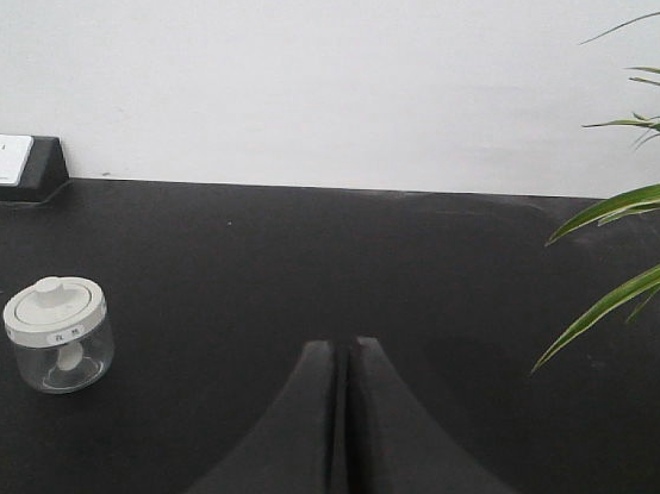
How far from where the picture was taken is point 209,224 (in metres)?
0.800

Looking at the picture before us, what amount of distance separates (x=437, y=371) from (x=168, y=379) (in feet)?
0.835

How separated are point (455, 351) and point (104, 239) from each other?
1.541ft

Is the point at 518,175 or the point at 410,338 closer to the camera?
the point at 410,338

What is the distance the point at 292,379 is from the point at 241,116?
0.804 meters

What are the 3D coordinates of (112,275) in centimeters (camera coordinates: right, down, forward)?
(-25.6, 3.4, 69.4)

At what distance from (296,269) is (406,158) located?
28.5 centimetres

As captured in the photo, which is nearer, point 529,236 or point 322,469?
point 322,469

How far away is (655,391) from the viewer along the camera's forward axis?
21.37 inches

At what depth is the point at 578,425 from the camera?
1.665 feet

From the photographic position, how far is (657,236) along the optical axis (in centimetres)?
79.0

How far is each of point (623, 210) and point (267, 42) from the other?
512mm

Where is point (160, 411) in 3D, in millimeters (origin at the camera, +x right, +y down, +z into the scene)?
(-148, 144, 517)

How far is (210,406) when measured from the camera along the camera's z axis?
52.1 cm

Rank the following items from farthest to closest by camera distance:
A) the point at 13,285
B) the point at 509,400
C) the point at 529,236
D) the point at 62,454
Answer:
the point at 529,236 > the point at 13,285 > the point at 509,400 > the point at 62,454

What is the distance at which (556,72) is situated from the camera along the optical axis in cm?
80.3

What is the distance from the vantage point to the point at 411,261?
2.394 ft

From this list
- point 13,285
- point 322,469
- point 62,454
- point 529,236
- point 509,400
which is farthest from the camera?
point 529,236

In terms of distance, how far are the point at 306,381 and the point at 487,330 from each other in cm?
55.1

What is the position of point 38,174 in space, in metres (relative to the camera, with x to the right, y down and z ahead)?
(-0.420, -0.105, 0.853)

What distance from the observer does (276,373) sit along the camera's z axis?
55.8cm

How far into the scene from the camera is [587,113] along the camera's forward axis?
2.737 ft
